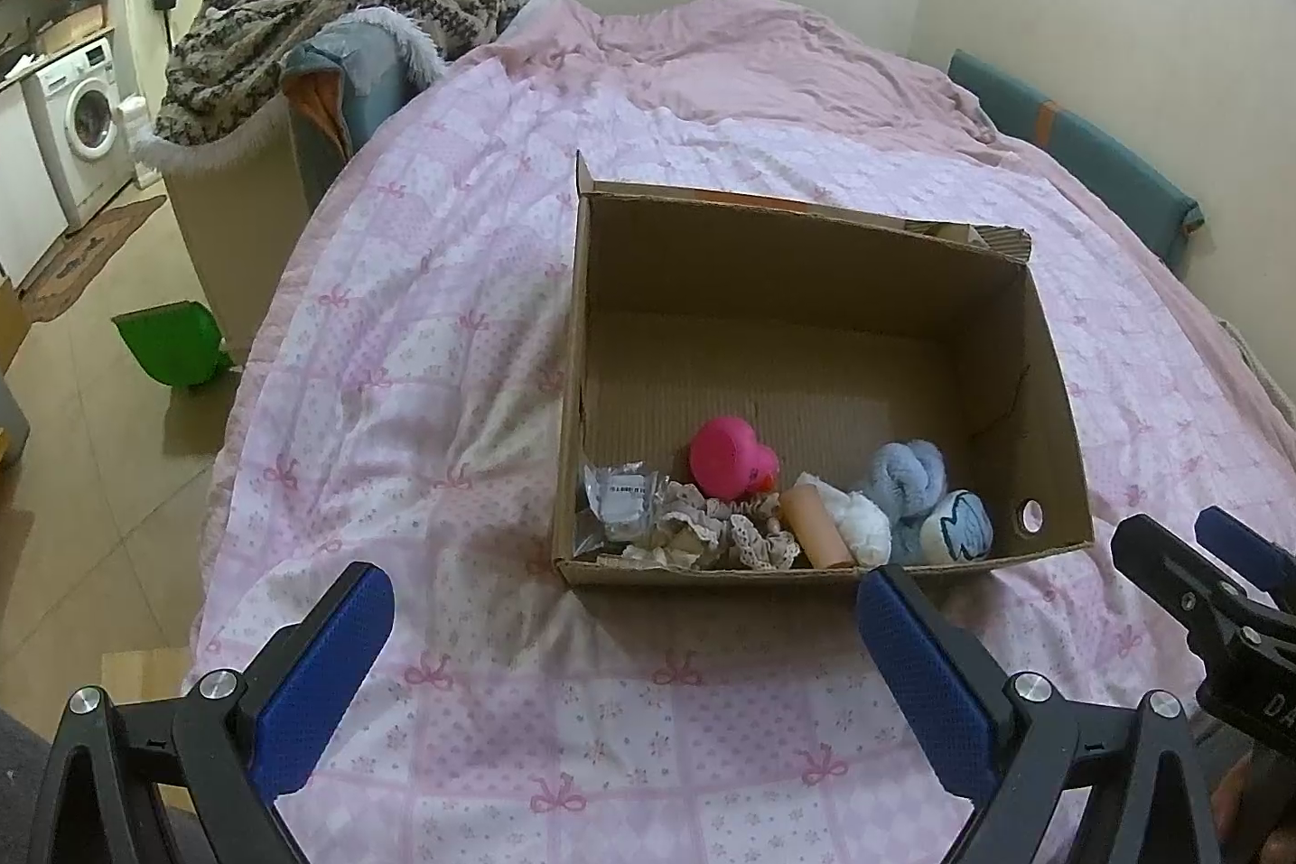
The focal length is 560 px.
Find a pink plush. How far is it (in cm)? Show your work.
Position in the image: (727, 458)
Edge pixels: (723, 415), (741, 501)
Apparent span = √((741 - 723)² + (501 - 415)²) = 88 px
Real span ≈ 5.4 cm
Depth = focal length × real span / apparent span = 560 × 5.4 / 88 = 34.4 cm
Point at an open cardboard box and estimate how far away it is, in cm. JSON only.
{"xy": [813, 268], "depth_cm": 34.8}
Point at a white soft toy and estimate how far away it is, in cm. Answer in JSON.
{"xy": [862, 521], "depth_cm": 30.8}
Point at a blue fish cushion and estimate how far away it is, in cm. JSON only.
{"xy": [957, 525], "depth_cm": 30.4}
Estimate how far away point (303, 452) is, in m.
0.336
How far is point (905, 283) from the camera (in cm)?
35.3
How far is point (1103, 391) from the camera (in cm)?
45.8
